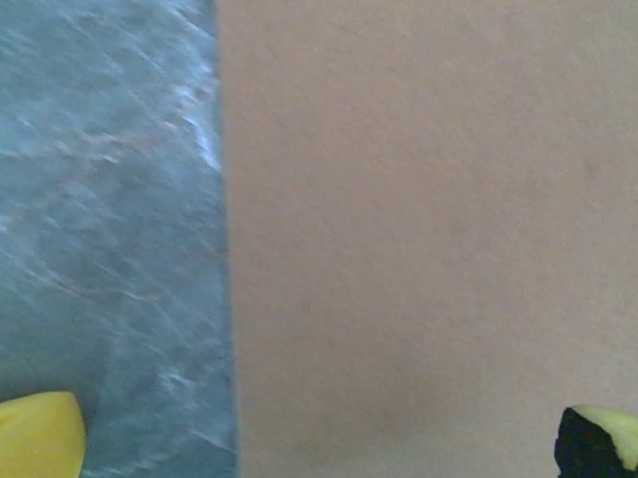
The camera sees the point at (x=337, y=62) at a depth of 4.2in.
The camera sees the point at (x=227, y=177) at a depth of 3.9in.
The camera sees the point at (x=49, y=184) at a depth of 3.6in.
The camera sees the point at (x=83, y=29) at a depth of 3.6in.
The camera sees the point at (x=16, y=110) at a depth of 3.5in.
The camera sees the point at (x=554, y=257) at a depth of 4.9in.
